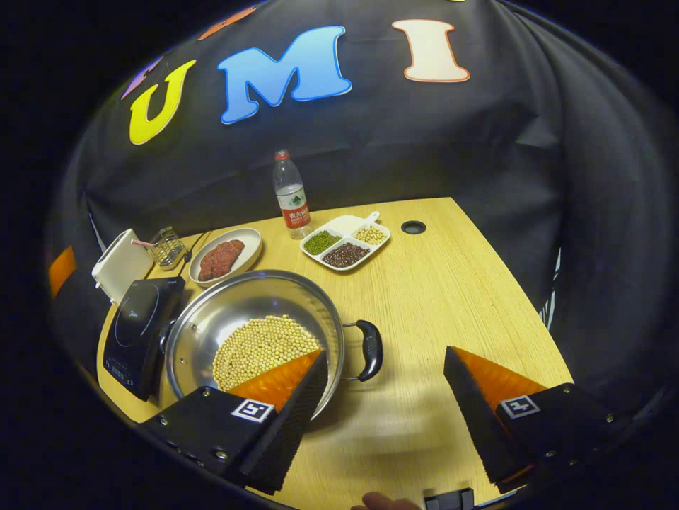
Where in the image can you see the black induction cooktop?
[138, 333]

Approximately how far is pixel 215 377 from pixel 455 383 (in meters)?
0.304

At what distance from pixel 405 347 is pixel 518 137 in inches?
24.06

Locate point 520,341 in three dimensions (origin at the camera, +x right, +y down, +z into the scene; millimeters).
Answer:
(226, 129, 203)

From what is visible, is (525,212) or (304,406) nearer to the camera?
(304,406)

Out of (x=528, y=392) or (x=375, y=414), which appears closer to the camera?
(x=528, y=392)

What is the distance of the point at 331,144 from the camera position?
49.6 centimetres

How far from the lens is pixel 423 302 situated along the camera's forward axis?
1.005 ft

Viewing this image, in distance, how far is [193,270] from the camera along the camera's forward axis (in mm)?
482

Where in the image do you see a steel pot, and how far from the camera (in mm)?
(239, 298), 334 mm

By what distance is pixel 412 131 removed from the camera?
448mm

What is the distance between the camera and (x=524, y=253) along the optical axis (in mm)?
513

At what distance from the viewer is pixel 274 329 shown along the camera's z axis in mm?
300

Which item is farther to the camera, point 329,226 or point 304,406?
point 329,226

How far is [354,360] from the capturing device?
25.8cm

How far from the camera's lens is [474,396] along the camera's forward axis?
0.073 m

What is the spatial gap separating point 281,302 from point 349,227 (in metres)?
0.251

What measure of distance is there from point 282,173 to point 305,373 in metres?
0.424

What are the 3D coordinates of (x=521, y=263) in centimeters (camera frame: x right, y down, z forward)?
(54.7, 2.5, 52.9)
